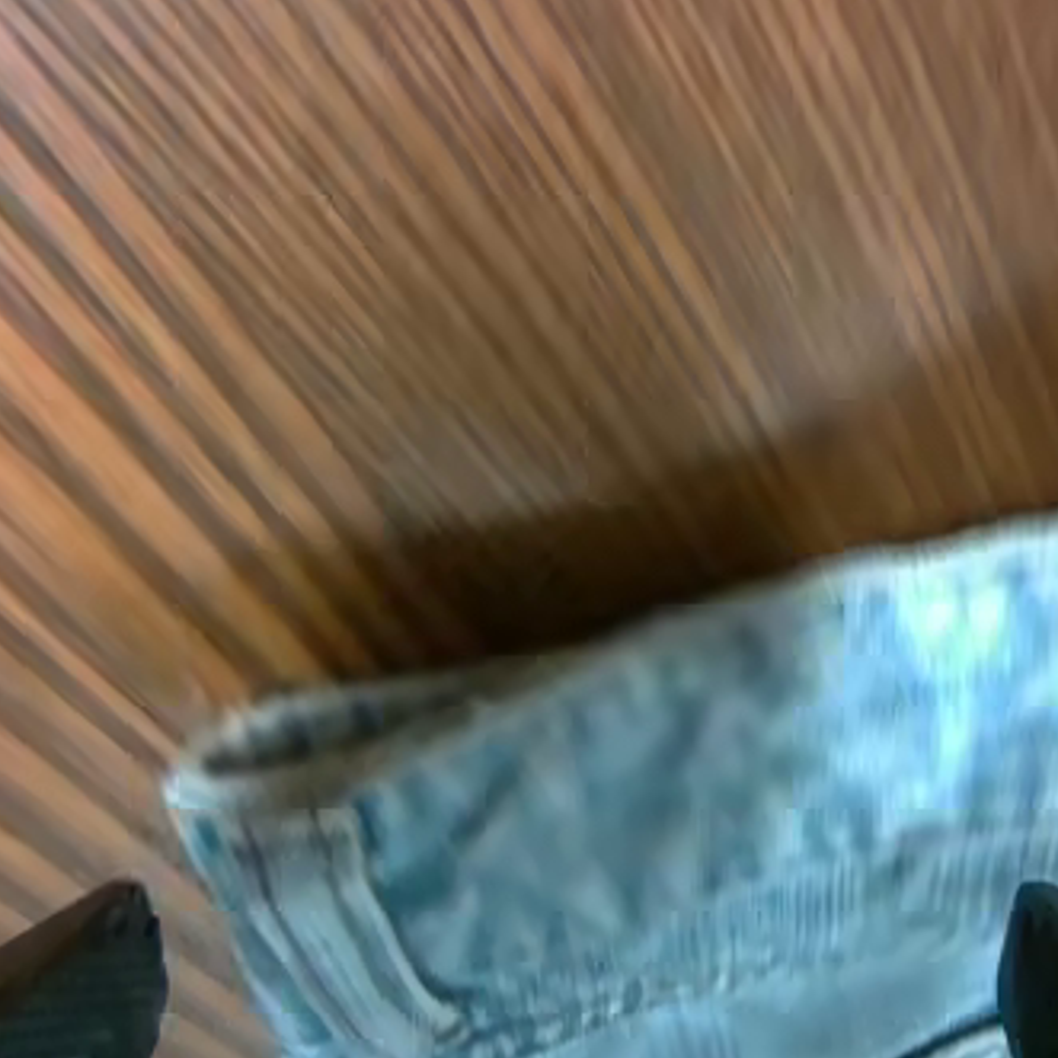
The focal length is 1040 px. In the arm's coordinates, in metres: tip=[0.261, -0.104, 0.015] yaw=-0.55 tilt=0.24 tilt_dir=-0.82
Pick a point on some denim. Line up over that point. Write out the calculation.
Denim: at (612, 874)
Going straight down, the gripper lands at: (543, 806)
Offset right in the image: about 0.008 m
Offset up in the image: about -0.011 m
Image right, in the arm's axes = (cos(yaw), sin(yaw)) = (cos(-0.55), sin(-0.55)) = (0.853, -0.523)
Image up, in the arm's axes = (-sin(yaw), cos(yaw)) = (0.523, 0.853)
Move = offset right * image right + offset up * image up = 0.008 * (0.853, -0.523) + (-0.011) * (0.523, 0.853) = (0.001, -0.014) m
New position = tip + move = (0.261, -0.104) + (0.001, -0.014) = (0.262, -0.118) m
Distance to move = sqrt(0.001^2 + (-0.014)^2) = 0.014 m
Lined up already (within 0.02 m)? 0.014 < 0.02, so yes
